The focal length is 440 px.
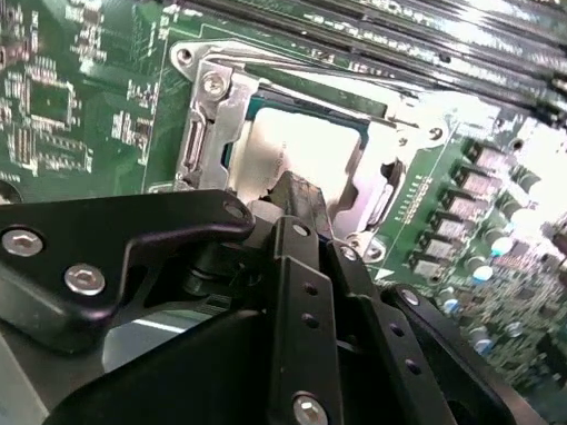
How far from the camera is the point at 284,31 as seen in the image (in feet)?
0.479

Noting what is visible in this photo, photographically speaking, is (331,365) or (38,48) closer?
(331,365)

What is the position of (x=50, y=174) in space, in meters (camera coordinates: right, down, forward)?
(-0.094, -0.016, 0.173)

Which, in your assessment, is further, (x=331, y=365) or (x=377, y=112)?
(x=377, y=112)

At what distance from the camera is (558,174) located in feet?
0.572

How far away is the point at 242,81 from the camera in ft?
0.491

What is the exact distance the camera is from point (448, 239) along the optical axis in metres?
0.182

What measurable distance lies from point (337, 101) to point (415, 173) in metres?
0.043

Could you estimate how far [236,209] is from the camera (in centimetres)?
11.3

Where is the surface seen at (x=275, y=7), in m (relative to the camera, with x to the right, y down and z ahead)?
(-0.003, -0.065, 0.142)

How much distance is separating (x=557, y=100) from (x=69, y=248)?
0.158 meters

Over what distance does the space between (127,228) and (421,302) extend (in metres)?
0.081

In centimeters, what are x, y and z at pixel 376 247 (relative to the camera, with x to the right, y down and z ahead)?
(4.0, 1.5, 19.1)

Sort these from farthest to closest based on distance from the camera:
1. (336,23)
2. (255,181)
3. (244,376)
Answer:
1. (255,181)
2. (336,23)
3. (244,376)

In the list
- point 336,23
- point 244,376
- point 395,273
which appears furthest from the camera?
point 395,273

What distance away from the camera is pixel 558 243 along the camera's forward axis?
0.186 m

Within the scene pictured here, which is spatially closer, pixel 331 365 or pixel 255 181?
pixel 331 365

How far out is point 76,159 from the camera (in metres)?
0.170

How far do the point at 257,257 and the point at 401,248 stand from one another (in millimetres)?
100

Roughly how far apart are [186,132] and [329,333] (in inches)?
4.08

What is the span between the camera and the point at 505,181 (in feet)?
0.579

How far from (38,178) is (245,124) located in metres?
0.089

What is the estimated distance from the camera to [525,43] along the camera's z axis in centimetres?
14.9
